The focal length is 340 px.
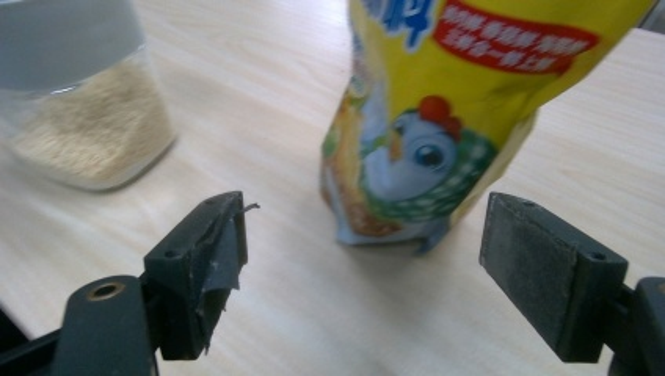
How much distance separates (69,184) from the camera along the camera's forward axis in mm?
200

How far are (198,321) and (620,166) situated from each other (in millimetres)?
277

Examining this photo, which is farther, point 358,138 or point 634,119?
point 634,119

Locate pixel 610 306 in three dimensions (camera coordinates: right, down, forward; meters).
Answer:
(0.052, 0.022, 0.062)

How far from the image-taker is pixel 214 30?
13.84 inches

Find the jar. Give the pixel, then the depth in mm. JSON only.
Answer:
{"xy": [79, 110], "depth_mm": 166}

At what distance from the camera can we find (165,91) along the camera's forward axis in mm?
277

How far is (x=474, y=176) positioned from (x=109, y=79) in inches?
6.80

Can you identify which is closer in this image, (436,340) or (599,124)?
(436,340)

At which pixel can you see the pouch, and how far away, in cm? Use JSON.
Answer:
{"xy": [439, 118], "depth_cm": 10.3}

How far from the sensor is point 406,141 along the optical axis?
11.4 centimetres

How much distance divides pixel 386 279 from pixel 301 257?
45 millimetres

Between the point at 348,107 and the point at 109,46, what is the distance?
0.11m

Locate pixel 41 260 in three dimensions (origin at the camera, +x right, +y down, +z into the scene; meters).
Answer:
(-0.148, 0.037, 0.173)

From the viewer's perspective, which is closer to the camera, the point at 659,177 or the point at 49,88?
the point at 49,88

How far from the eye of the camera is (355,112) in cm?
15.3

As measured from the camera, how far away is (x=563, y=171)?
0.22 metres

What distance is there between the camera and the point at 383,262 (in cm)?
17.7

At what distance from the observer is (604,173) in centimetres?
22.4
